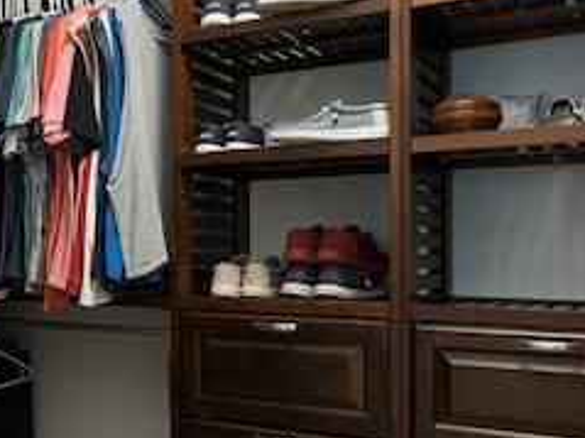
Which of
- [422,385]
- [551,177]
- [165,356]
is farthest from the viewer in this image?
[165,356]

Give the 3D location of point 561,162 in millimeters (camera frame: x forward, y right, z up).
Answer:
(1907, 639, 130)

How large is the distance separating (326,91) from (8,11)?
1032mm

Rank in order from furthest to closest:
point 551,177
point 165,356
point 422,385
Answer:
point 165,356, point 551,177, point 422,385

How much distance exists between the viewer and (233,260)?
6.27ft

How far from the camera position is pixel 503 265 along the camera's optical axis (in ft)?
6.45

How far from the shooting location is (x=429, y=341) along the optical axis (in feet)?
5.26

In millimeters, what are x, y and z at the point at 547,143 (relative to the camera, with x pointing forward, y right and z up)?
(1563, 495, 146)

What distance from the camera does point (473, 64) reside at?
6.67ft

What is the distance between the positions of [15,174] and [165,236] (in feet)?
1.66

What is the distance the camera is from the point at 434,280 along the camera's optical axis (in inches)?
74.9

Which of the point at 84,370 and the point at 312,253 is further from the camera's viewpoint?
the point at 84,370

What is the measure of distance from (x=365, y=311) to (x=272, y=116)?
2.67 ft

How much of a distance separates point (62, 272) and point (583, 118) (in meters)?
1.27

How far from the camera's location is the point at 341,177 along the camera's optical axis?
84.0 inches

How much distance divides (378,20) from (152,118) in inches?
24.5

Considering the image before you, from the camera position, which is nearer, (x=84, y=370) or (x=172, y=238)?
(x=172, y=238)

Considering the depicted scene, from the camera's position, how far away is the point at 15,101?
76.8 inches

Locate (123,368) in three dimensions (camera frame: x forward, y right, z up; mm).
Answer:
(2435, -578, -508)

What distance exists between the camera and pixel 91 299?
186 cm

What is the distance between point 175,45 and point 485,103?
78 cm

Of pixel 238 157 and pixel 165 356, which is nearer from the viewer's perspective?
pixel 238 157

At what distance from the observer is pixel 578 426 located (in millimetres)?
1482
